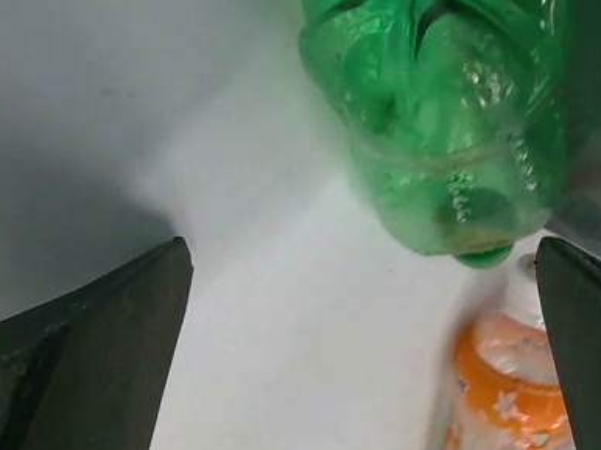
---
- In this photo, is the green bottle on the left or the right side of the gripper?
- Right
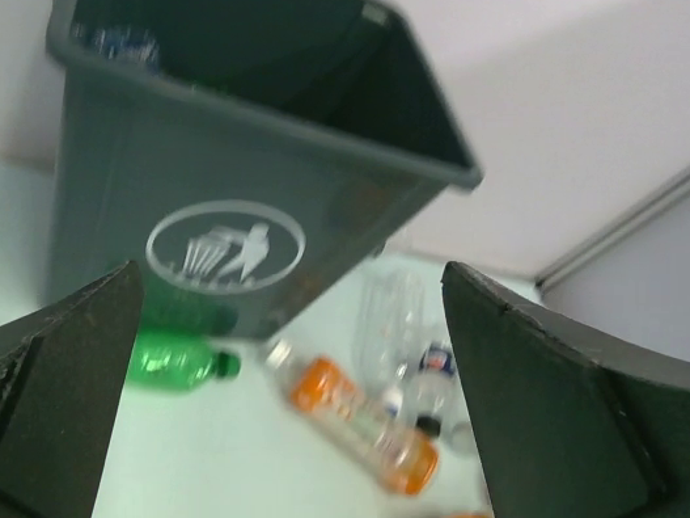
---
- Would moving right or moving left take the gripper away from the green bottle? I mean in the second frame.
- Right
